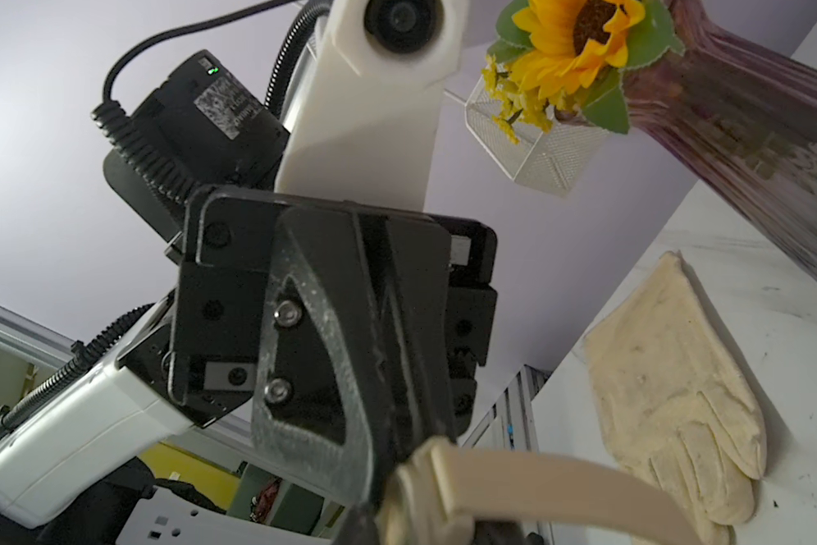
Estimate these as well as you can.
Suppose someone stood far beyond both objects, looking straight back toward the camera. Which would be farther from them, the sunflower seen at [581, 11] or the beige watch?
The beige watch.
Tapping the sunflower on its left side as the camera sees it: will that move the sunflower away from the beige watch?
Yes.
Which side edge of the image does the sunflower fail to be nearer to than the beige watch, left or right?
Left.
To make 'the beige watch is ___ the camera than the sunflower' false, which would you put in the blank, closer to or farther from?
Farther from.
